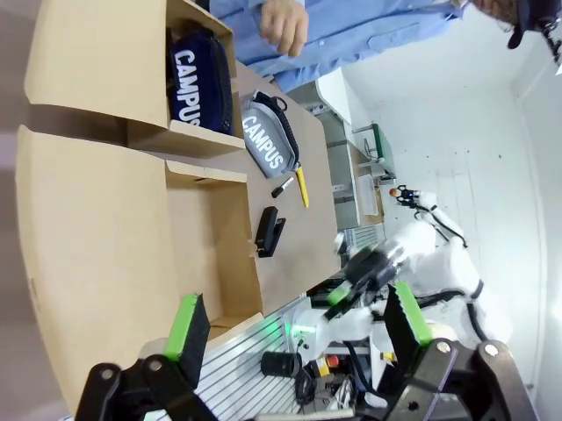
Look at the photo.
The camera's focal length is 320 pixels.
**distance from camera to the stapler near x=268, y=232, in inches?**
27.0 in

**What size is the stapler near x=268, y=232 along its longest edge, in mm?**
120 mm

